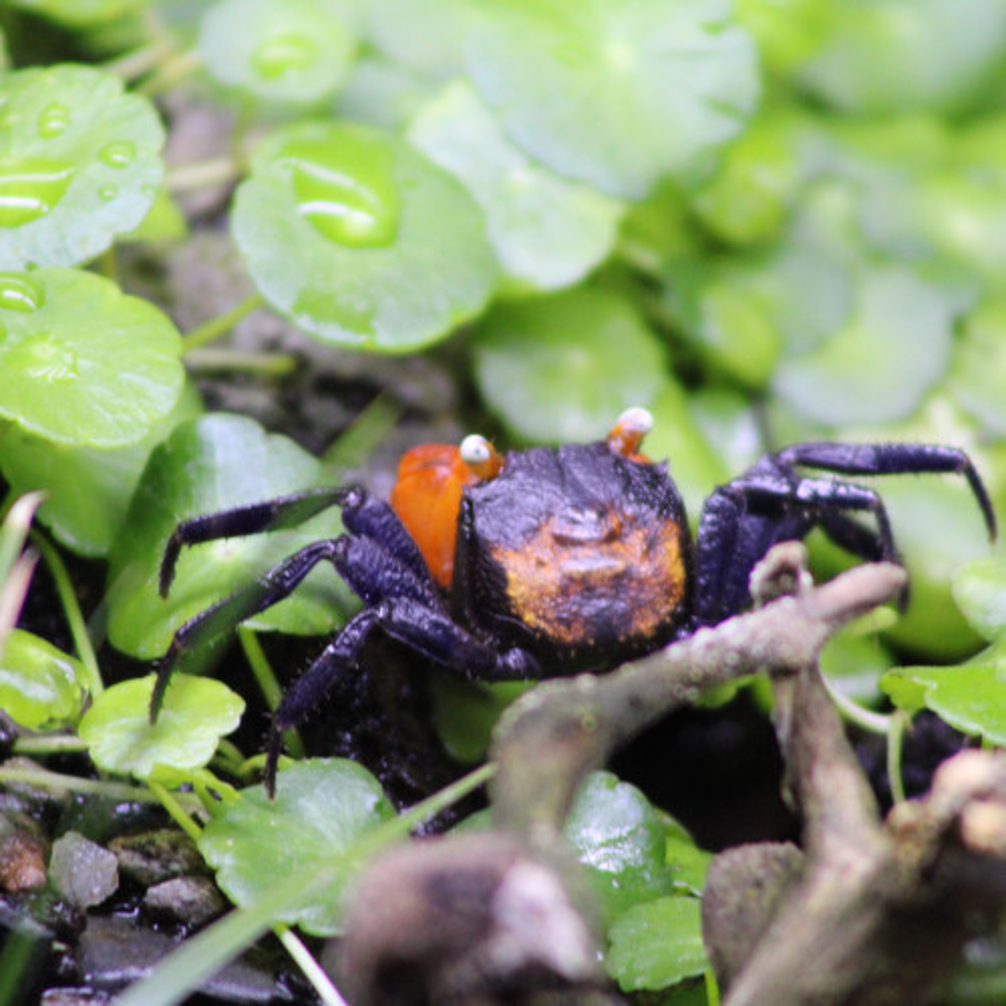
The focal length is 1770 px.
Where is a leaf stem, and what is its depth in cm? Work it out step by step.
Position in the image: (71, 610)
Endpoints: (33, 530), (99, 693)
Size in the image = √((99 − 33)² + (693 − 530)²) = 176 px
True size ≈ 1.6 cm
Depth = focal length × true size ÷ size in the image = 1770 × 1.6 ÷ 176 = 16.1 cm
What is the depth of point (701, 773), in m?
0.175
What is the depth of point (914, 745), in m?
0.177
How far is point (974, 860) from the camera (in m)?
0.115
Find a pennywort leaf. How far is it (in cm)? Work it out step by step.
Position in the image: (361, 238)
Endpoints: (252, 176), (481, 306)
Size in the image = √((481 − 252)² + (306 − 176)²) = 263 px
True size ≈ 2.5 cm
Depth = focal length × true size ÷ size in the image = 1770 × 2.5 ÷ 263 = 16.8 cm
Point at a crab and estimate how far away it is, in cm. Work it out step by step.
Position in the image: (544, 554)
Endpoints: (176, 632), (984, 487)
Size in the image = √((984 − 176)² + (632 − 487)²) = 821 px
True size ≈ 7.5 cm
Depth = focal length × true size ÷ size in the image = 1770 × 7.5 ÷ 821 = 16.2 cm
